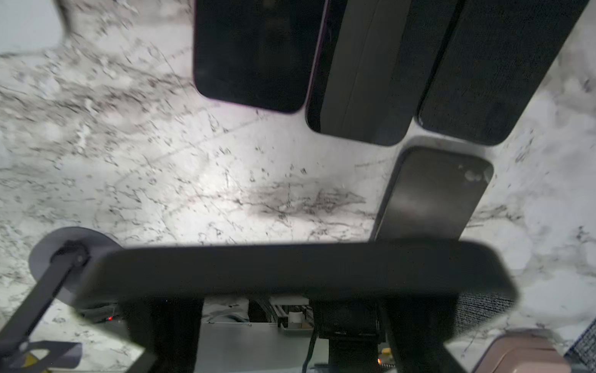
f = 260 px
**Could you work out the distance between the spot at pixel column 408, row 5 and the spot at pixel column 357, row 45 in centimeters? Roughly is fine.**
Roughly 3cm

**Give me the range from the camera to the spot at pixel column 420, row 321. Use centimeters. Roughly is fine.**
Roughly 7cm

**Which has the larger distance to the camera, the spot at pixel column 52, row 202 or the spot at pixel column 215, row 79?**
The spot at pixel column 52, row 202

**Please report the distance between the lens and the spot at pixel column 229, row 28. Use centimeters. Roughly is fine.**
Roughly 14cm

**Quick one: depth of the spot at pixel column 357, row 45 in centimeters? Roughly is fine.**
Roughly 15cm

**Where along the depth axis is the spot at pixel column 190, row 58, counting from the camera in centimeters? Roughly is fine.**
Roughly 15cm

**Could you tell me how far apart the spot at pixel column 420, row 321 and the spot at pixel column 52, row 202 really are in centimeters? Roughly is fine.**
Roughly 24cm

**Less than 26cm from the camera: is that where the spot at pixel column 408, row 5 is? (Y/N)**
Y

